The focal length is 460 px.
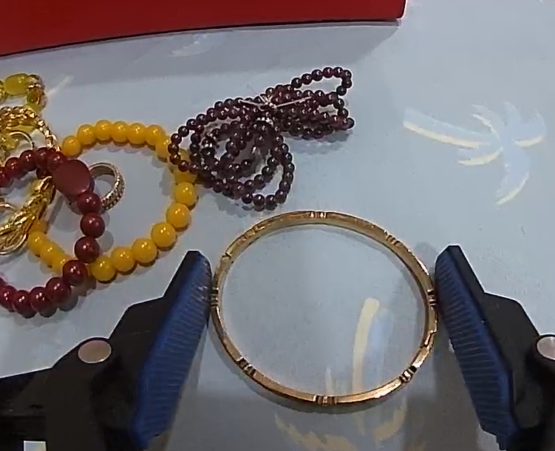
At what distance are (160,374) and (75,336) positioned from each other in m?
0.056

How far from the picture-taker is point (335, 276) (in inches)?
4.97

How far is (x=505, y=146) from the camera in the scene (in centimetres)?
13.9

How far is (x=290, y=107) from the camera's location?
0.463 ft

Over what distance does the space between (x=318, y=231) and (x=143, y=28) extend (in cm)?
11.8

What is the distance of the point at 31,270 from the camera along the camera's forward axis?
5.37 inches

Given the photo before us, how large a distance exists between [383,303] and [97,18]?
160 mm

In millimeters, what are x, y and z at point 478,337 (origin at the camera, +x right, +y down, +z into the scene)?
(38, 23, 81)

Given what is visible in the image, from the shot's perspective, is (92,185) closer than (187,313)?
No

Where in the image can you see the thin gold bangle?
(326, 309)

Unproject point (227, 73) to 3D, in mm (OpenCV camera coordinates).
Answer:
(-20, -57, 167)

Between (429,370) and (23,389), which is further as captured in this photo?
(429,370)

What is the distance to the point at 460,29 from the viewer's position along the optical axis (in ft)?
0.547

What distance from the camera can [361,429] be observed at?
106 mm

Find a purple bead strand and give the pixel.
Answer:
(264, 135)

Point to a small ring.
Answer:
(109, 188)

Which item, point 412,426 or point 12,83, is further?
point 12,83

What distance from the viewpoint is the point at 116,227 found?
14.1 centimetres

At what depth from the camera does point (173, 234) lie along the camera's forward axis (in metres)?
0.134
